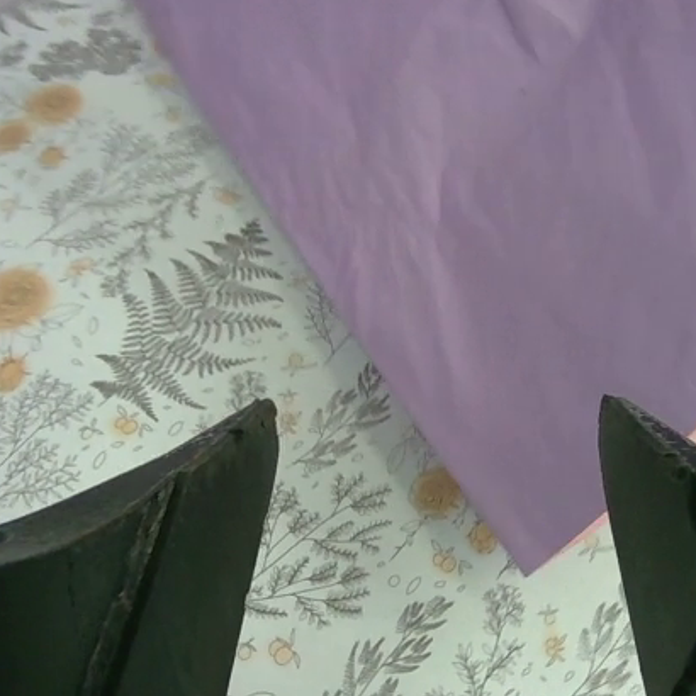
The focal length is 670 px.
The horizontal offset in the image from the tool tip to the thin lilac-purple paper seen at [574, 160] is 5.9 centimetres right.
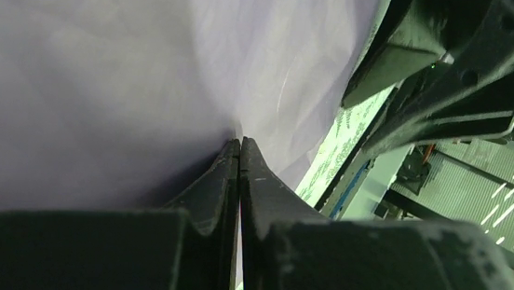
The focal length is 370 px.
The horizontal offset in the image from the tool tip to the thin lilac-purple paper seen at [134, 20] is 2.3 centimetres left.
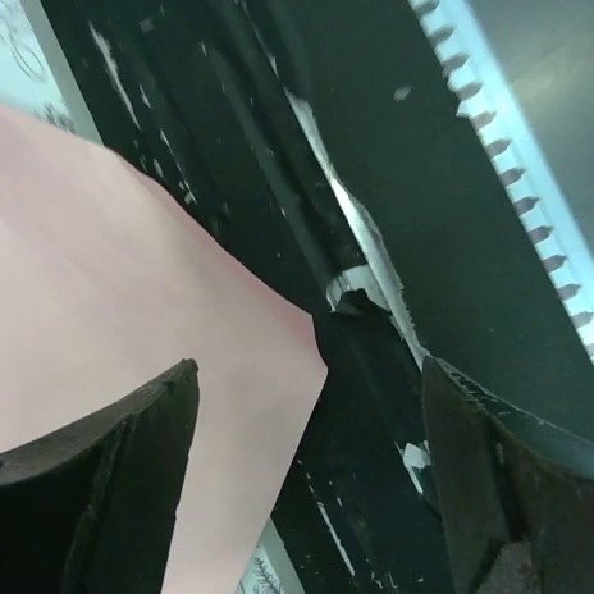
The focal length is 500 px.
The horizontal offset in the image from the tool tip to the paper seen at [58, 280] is 10.7 centimetres left.
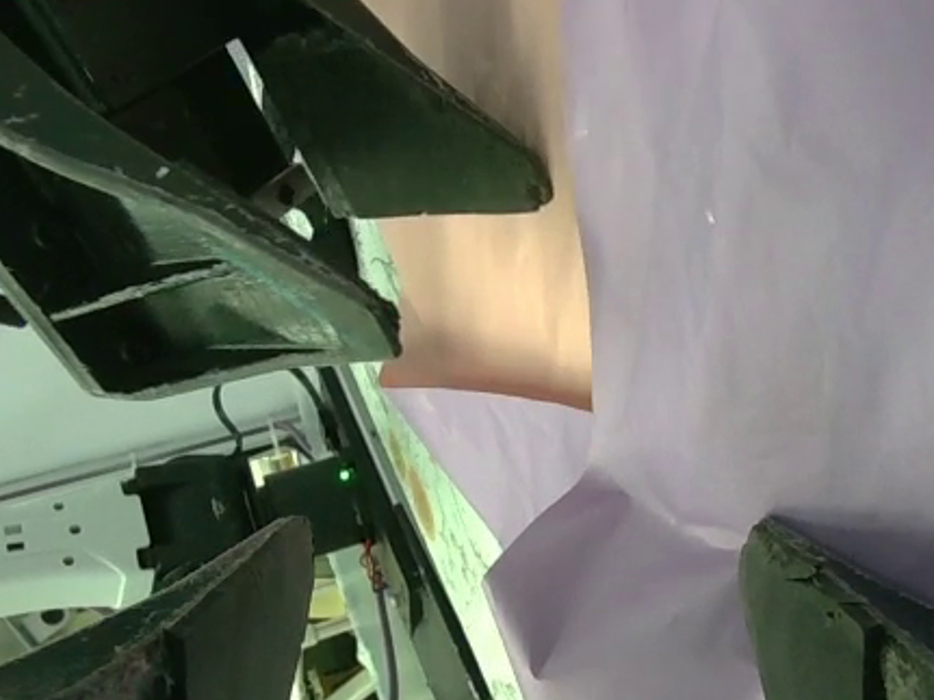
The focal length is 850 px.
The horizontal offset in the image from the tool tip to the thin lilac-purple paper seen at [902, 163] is 4.5 centimetres right.
